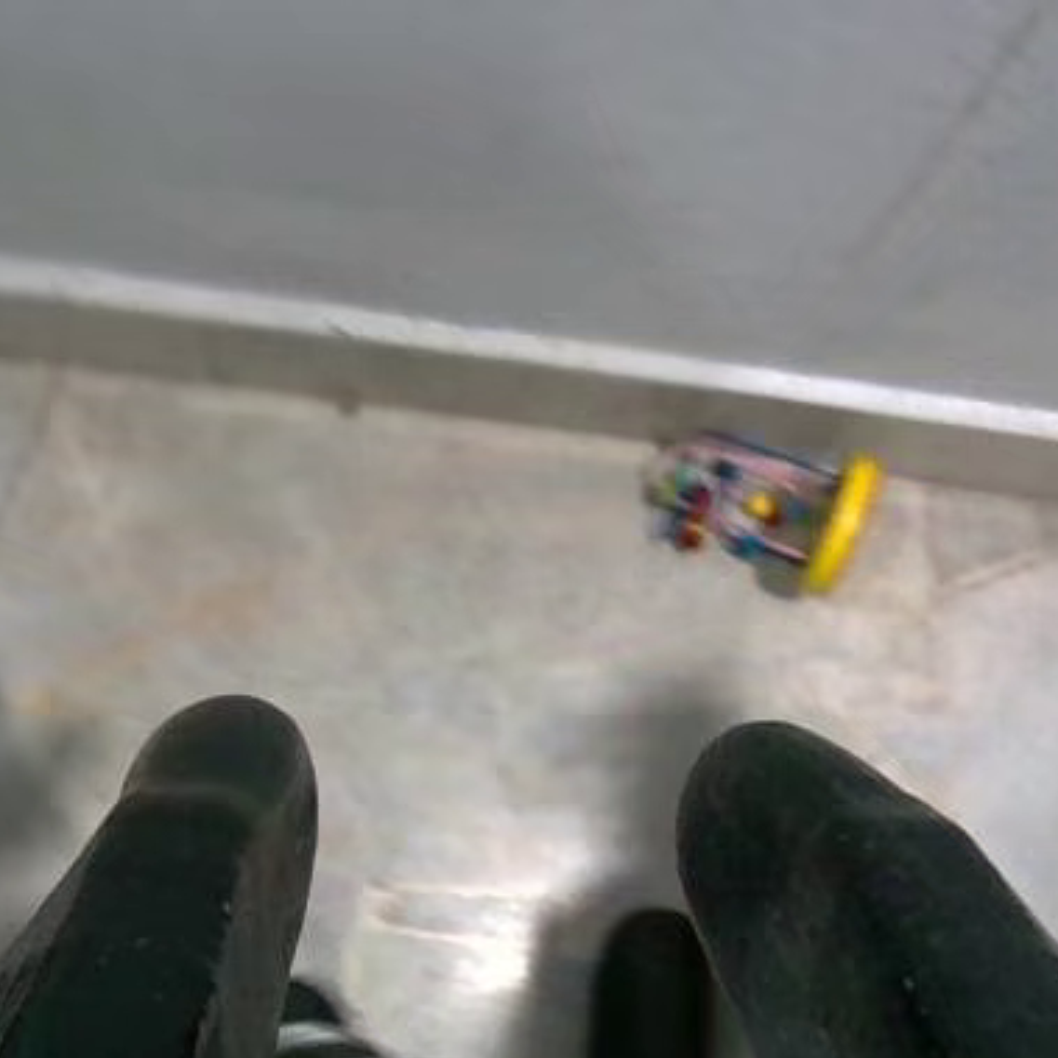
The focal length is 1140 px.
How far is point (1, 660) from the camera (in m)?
0.663
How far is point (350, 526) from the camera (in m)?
0.691
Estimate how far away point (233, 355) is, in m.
0.663
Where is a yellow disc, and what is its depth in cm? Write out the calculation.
Pixel: (863, 473)
Edge pixels: (816, 592), (870, 457)
Size in the image = √((870 - 816)² + (592 - 457)²) = 145 px
Physical size ≈ 8.0 cm
Distance from the camera = focal length · physical size / size in the image = 1140 · 8.0 / 145 = 62.9 cm
